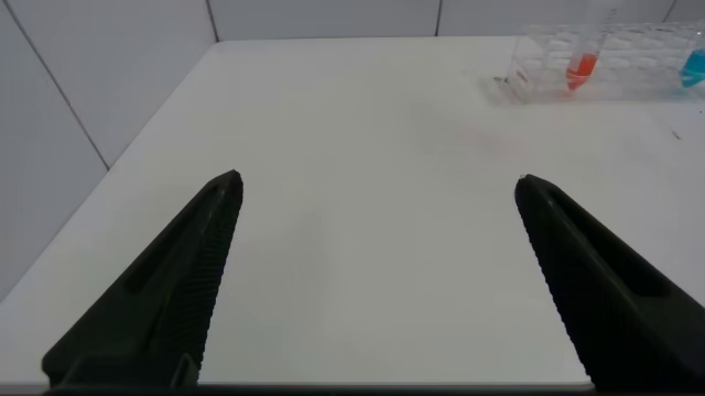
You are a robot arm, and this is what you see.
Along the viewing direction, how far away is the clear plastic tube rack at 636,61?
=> roughly 46.6 centimeters
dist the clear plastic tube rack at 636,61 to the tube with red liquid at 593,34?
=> roughly 11.5 centimeters
